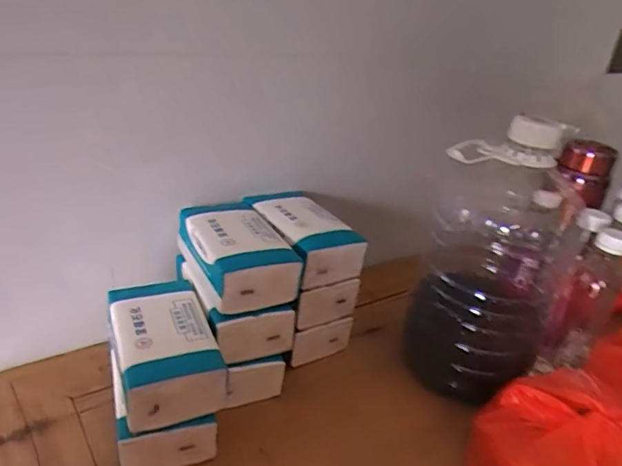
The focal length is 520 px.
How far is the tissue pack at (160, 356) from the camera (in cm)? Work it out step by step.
Opposite edges: (153, 283), (182, 421)
Real size ~ 14.5 cm
Apparent size = sqrt((182 - 153)**2 + (421 - 283)**2) = 141 px
Distance = focal length * real size / apparent size = 520 * 14.5 / 141 = 53.5 cm
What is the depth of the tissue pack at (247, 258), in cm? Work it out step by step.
Opposite edges: (184, 256), (300, 256)
Real size ~ 13.4 cm
Apparent size = 300 - 184 = 116 px
Distance = focal length * real size / apparent size = 520 * 13.4 / 116 = 60.1 cm
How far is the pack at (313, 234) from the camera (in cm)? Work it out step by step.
Opposite edges: (243, 198), (359, 276)
Real size ~ 17.7 cm
Apparent size = sqrt((359 - 243)**2 + (276 - 198)**2) = 140 px
Distance = focal length * real size / apparent size = 520 * 17.7 / 140 = 65.7 cm
